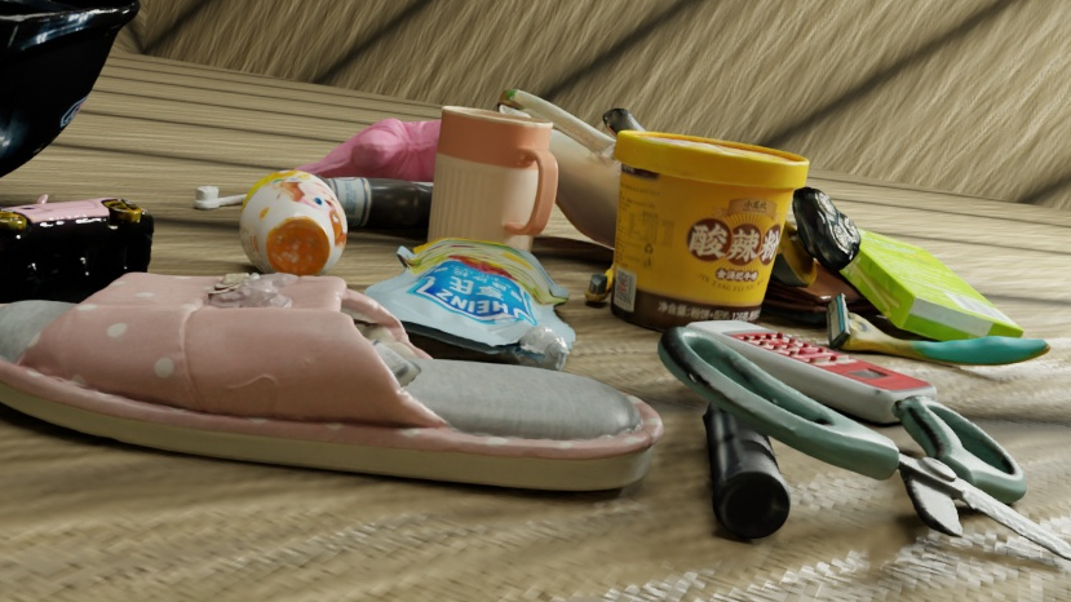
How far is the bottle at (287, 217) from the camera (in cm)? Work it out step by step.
Endpoints: (239, 223), (347, 223)
True size ≈ 6.3 cm
Apparent size = 347 − 239 = 108 px
Focal length ≈ 1190 px
Depth = focal length × true size ÷ apparent size = 1190 × 6.3 ÷ 108 = 69.4 cm
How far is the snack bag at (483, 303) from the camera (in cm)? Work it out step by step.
Endpoints: (369, 285), (569, 355)
True size ≈ 11.6 cm
Apparent size = √((569 − 369)² + (355 − 285)²) = 212 px
Depth = focal length × true size ÷ apparent size = 1190 × 11.6 ÷ 212 = 65.1 cm
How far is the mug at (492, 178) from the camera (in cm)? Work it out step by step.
Endpoints: (499, 113), (485, 241)
True size ≈ 9.5 cm
Apparent size = √((499 − 485)² + (241 − 113)²) = 129 px
Depth = focal length × true size ÷ apparent size = 1190 × 9.5 ÷ 129 = 87.6 cm
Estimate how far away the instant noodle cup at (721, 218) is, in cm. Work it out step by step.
Endpoints: (666, 132), (666, 329)
True size ≈ 12.4 cm
Apparent size = 329 − 132 = 197 px
Depth = focal length × true size ÷ apparent size = 1190 × 12.4 ÷ 197 = 74.9 cm
